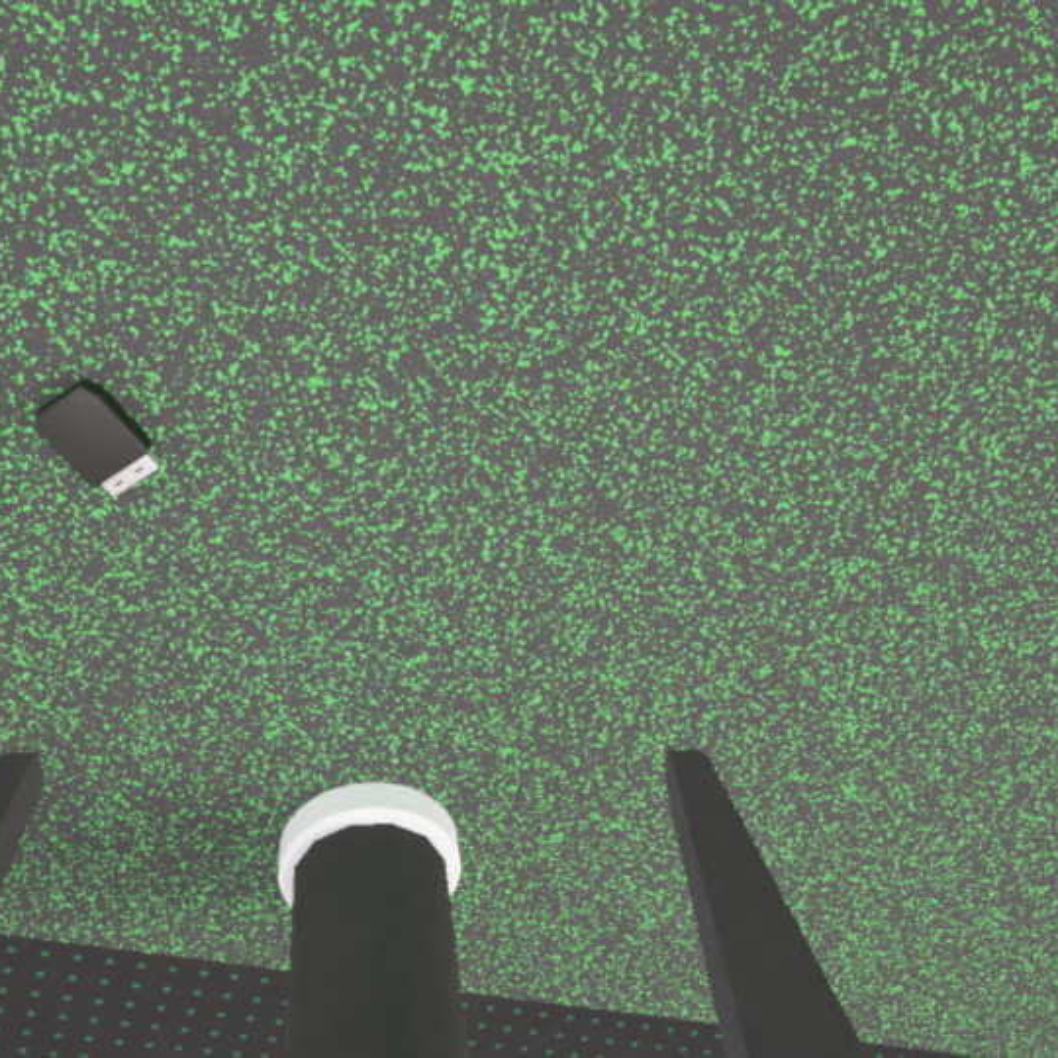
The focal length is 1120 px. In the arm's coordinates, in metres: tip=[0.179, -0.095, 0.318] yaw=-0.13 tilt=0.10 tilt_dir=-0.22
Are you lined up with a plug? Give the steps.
Plug: pixel (96, 437)
Going straight down, the gripper lands at: (333, 121)
Gap right in the picture ≈ -0.096 m
Gap up in the picture ≈ -0.111 m
Picture right, in the arm's axes = (cos(yaw), sin(yaw)) = (cos(-0.13), sin(-0.13)) = (0.992, -0.130)
Picture up, in the arm's axes = (-sin(yaw), cos(yaw)) = (0.130, 0.992)
Move = gap right × picture right + gap up × picture up = -0.096 × (0.992, -0.130) + (-0.111) × (0.130, 0.992) = (-0.110, -0.098) m
Target = tip + move = (0.179, -0.095) + (-0.110, -0.098) = (0.069, -0.193) m
Distance to move = √((-0.110)² + (-0.098)²) = 0.147 m
Lined up (within 0.02 m)? 0.147 ≥ 0.02, so no
